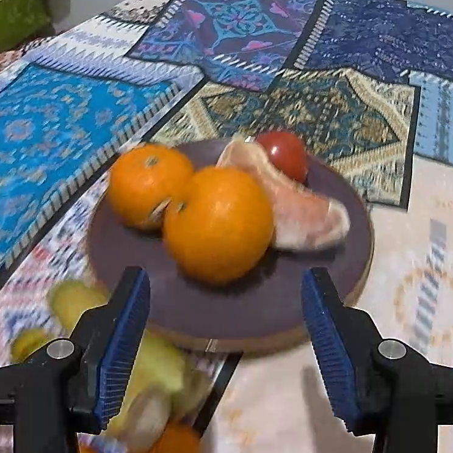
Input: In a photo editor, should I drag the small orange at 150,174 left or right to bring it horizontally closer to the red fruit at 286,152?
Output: right
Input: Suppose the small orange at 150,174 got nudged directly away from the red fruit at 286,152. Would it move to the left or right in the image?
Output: left
